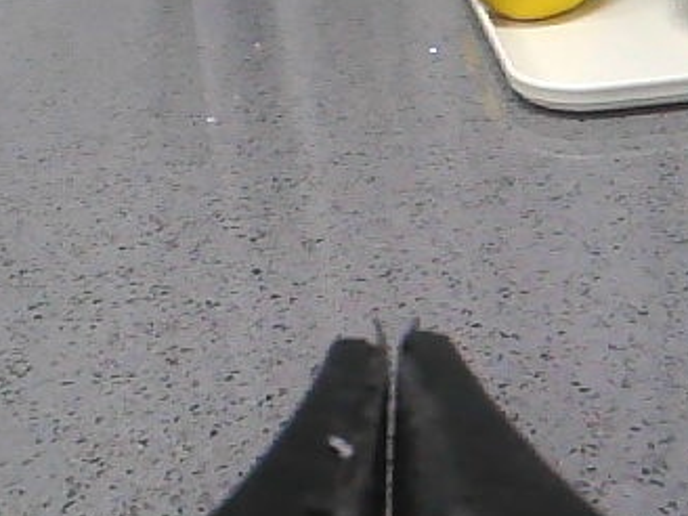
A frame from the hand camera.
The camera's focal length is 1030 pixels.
Prompt: Is point column 668, row 475 farther from the camera than point column 508, row 66, or is it the other way around?
Response: point column 508, row 66

Prompt: So how far is point column 621, row 137 from point column 517, row 22 in centimeters? Digits only.
Response: 16.1

Prompt: What's the length of the vector from point column 508, row 66 to point column 173, row 149 in centimeters? Digits only.
Response: 14.7

Prompt: Point column 517, row 22 is how far from the camera in centimeters? Digits only.
Response: 52.9

Prompt: If I'm looking through this camera, how far away is point column 7, row 200 in centimeters? Digits only.
Response: 40.4

Prompt: Which of the two, point column 173, row 149 or point column 156, row 244, is further from the camera?
Response: point column 173, row 149

Prompt: So how far is point column 668, row 475 from point column 156, row 244 in centimeters? Digits only.
Response: 19.2

